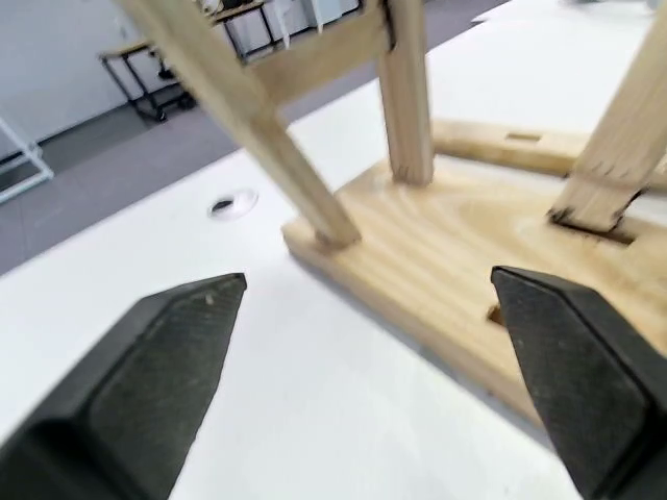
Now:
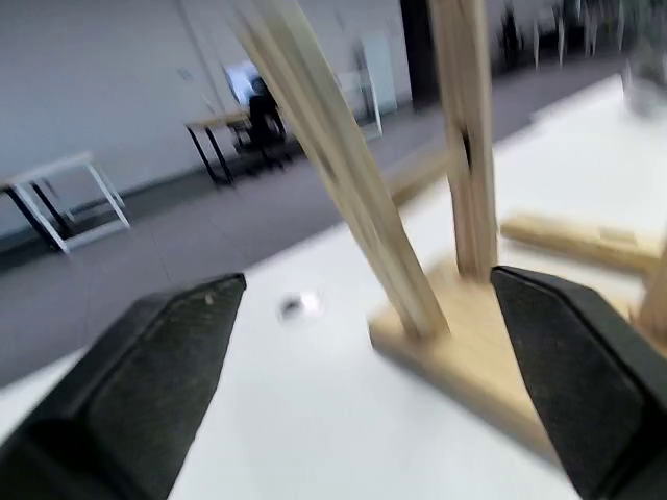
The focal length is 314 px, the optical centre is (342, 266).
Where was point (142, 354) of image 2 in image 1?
on the gripper
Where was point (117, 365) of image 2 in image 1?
on the gripper
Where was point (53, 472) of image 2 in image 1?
on the gripper
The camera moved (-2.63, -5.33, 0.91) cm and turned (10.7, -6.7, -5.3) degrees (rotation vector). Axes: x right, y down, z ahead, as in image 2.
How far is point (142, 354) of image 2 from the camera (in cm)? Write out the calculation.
Same point in image 1: it moves with the camera, so can't triangulate
Depth by eye ~ 5.6 cm
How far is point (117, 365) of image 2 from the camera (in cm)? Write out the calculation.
Same point in image 1: it moves with the camera, so can't triangulate
Depth by eye ~ 5.2 cm
